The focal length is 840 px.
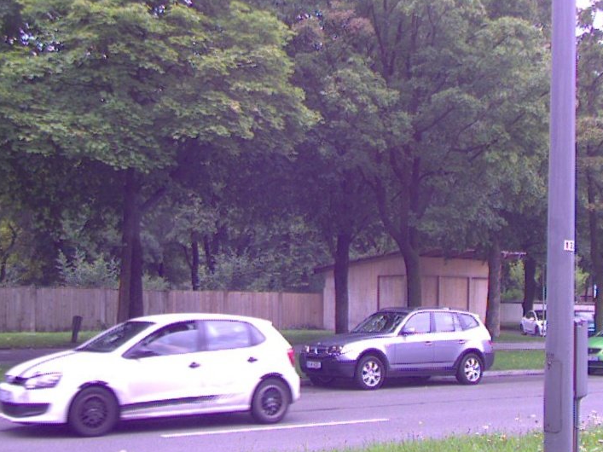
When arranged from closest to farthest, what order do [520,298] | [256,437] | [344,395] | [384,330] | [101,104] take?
[256,437] < [344,395] < [101,104] < [384,330] < [520,298]

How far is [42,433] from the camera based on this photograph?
935 centimetres

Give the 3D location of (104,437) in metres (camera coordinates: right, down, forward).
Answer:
(-2.20, 2.26, 9.10)

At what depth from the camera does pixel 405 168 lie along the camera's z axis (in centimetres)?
2604

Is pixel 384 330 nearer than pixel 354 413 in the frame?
No

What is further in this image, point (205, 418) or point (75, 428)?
point (205, 418)

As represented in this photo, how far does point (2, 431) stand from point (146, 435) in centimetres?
167

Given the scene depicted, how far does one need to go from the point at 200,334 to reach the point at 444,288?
28.5m

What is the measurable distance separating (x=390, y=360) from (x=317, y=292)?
84.2 ft

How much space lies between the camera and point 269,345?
436 inches

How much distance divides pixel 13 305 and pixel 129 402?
2581cm

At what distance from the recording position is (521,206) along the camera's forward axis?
106 feet

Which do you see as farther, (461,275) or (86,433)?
(461,275)

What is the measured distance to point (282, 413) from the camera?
11.2 m

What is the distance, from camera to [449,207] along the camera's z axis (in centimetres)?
2138

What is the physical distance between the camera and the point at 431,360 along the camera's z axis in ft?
58.0

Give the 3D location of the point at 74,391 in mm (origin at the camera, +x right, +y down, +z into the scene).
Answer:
(-2801, 1959, 10108)

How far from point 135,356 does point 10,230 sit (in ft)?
199

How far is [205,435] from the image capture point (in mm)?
10239

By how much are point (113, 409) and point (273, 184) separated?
1812 cm

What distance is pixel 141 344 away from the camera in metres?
10.6

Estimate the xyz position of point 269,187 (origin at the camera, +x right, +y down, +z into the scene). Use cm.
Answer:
(-109, -119, 2740)

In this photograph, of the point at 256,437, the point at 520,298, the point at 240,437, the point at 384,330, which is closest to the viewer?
the point at 256,437
